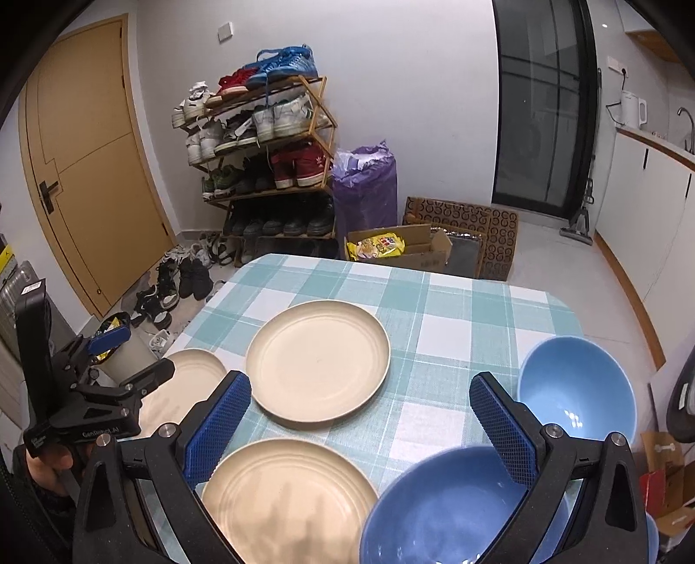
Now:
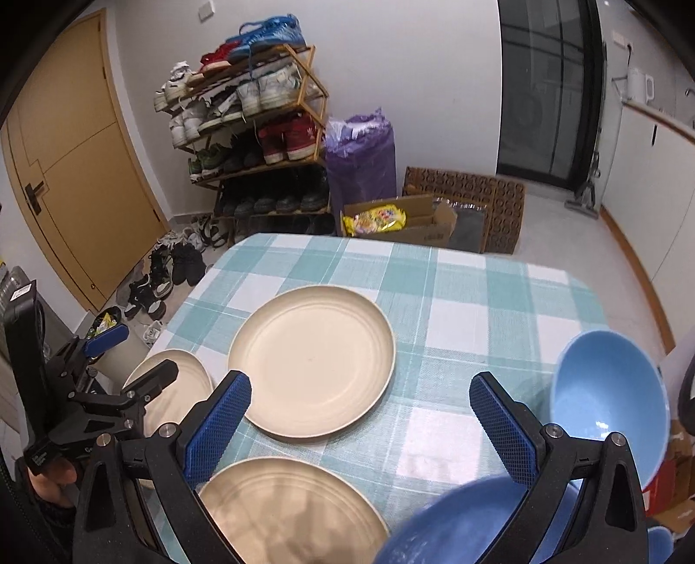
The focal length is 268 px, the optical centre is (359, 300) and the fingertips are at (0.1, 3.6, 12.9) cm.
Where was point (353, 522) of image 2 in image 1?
[350, 497]
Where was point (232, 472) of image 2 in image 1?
[240, 455]
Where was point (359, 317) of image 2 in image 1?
[361, 328]
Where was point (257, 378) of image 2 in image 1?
[271, 375]
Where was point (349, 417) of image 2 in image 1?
[349, 407]
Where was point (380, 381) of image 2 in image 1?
[376, 380]
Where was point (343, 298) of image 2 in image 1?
[347, 311]
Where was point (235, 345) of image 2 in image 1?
[252, 348]
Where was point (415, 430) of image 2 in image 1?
[405, 421]
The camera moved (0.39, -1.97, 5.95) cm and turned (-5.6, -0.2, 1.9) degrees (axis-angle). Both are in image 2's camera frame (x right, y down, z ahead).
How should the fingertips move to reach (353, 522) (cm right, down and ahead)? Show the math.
Same point in image 1: (350, 497)
Lens distortion: too large to triangulate
Depth ≈ 17.5 cm
Right of the camera ≈ -0.5 cm
Down from the camera ≈ 19.6 cm
From the fingertips = (right, down, depth) − fingertips = (-0.5, 19.6, 17.5) − (0.1, 3.6, 12.9) = (-0.6, 16.0, 4.6) cm
Between the fingers? no
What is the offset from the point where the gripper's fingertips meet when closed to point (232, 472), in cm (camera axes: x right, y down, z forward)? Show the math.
Same point in image 1: (240, 455)
Lens distortion: too large to triangulate
Depth ≈ 19.9 cm
Right of the camera ≈ -12.4 cm
Down from the camera ≈ 16.8 cm
From the fingertips = (right, down, depth) − fingertips = (-12.4, 16.8, 19.9) − (0.1, 3.6, 12.9) = (-12.5, 13.2, 7.0) cm
Between the fingers? no
